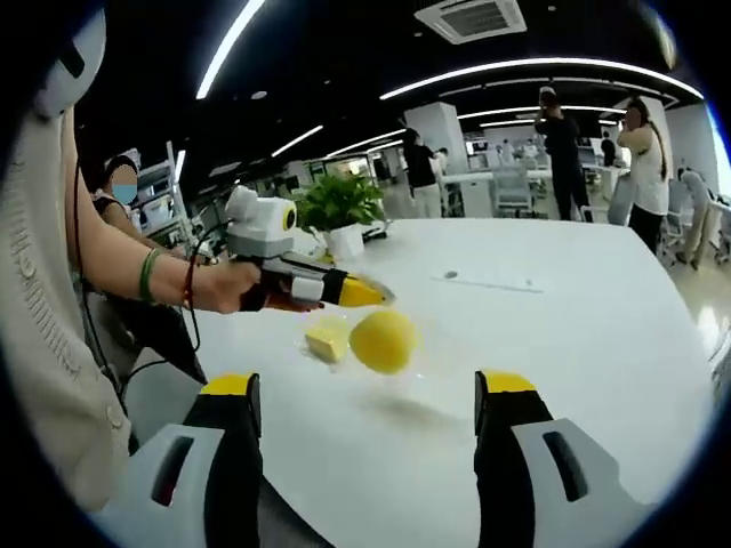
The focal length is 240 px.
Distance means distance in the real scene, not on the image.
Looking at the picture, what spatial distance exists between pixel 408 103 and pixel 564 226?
5317 mm

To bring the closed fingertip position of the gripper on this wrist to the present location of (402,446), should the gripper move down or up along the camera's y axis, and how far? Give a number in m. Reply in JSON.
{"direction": "down", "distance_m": 0.164}

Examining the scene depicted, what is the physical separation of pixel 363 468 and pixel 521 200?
3.21 metres

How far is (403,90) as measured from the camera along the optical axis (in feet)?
11.09

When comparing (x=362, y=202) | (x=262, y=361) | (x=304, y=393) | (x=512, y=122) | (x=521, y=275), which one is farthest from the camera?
(x=512, y=122)

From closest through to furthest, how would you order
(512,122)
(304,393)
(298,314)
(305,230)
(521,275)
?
(304,393), (521,275), (298,314), (305,230), (512,122)

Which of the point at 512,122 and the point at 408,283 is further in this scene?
the point at 512,122

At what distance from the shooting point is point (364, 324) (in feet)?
0.90

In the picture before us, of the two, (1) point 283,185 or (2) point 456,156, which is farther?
(1) point 283,185

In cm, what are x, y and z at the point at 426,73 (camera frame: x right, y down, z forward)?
(100.1, -332.9, 298.0)

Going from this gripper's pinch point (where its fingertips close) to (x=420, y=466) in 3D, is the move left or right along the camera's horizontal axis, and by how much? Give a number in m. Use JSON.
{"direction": "right", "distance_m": 0.051}

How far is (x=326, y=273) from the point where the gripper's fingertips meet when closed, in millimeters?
153

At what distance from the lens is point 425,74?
3007mm

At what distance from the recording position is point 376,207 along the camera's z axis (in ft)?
2.96

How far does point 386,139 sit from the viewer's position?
5.09m

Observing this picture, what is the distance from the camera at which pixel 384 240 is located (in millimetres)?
1065

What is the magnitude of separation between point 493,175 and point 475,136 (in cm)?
324.9

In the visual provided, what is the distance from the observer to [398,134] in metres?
5.00

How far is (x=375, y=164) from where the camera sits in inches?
207.95

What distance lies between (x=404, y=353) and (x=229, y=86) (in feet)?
11.58

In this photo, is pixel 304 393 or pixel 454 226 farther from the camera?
pixel 454 226

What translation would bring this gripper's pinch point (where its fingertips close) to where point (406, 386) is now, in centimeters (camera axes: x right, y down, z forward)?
(4.7, 12.1, 20.3)

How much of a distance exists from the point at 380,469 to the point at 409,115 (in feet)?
20.14

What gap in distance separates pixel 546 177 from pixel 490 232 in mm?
2588

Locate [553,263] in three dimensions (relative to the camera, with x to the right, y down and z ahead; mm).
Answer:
(511, -19, 518)

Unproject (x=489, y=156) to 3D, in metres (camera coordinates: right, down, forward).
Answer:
(2.851, -2.646, 4.668)

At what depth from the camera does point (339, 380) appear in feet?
1.22
